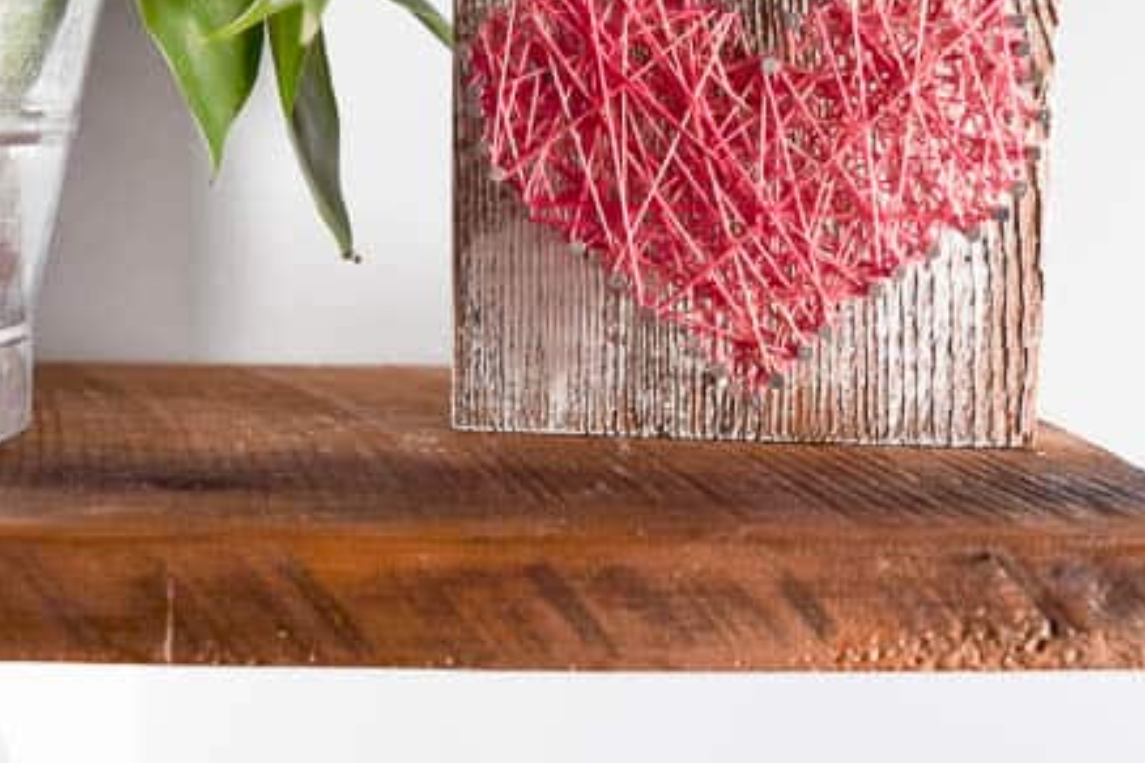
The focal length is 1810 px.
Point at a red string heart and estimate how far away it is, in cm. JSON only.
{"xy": [756, 139], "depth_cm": 44.9}
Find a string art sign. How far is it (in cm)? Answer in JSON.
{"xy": [754, 150], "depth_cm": 44.9}
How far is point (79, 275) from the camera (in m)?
0.59
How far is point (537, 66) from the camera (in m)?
0.46
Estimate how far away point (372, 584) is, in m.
0.38
